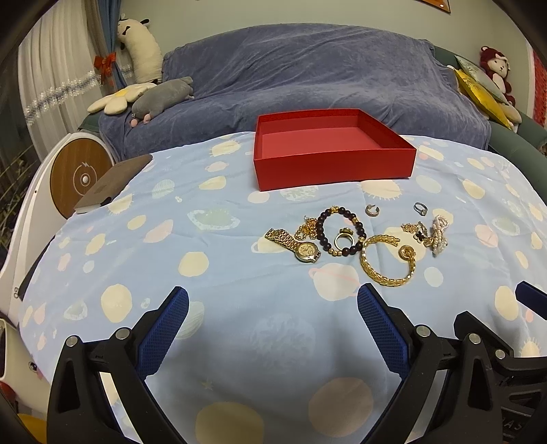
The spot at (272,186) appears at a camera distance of twenty-nine centimetres.
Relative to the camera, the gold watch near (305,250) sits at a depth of twenty-one centimetres.
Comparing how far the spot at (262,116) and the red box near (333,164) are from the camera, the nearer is the red box near (333,164).
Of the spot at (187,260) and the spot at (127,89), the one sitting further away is the spot at (127,89).
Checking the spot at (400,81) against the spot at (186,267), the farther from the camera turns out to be the spot at (400,81).
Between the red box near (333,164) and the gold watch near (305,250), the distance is thirteen centimetres.
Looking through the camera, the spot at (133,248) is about twenty-four centimetres away.
